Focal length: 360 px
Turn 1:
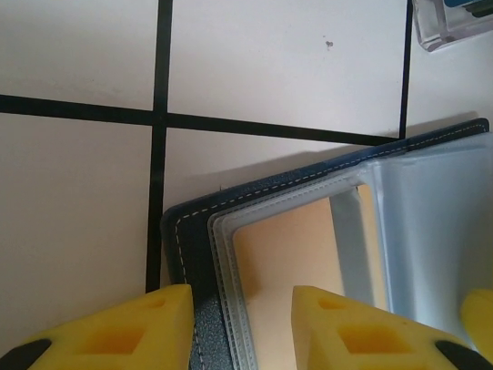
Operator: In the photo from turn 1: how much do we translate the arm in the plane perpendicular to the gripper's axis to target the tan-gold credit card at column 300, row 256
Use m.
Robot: Jog 0.017 m to the right and 0.000 m up.
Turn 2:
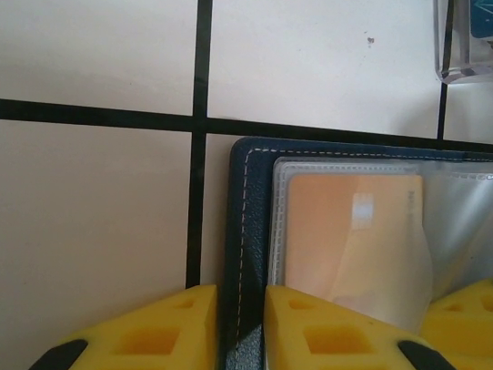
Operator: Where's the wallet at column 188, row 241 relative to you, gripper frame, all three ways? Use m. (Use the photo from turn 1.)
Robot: 0.014 m to the left, 0.014 m up and 0.007 m forward, gripper frame.
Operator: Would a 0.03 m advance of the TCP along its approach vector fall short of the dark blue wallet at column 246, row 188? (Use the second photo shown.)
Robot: Nope.
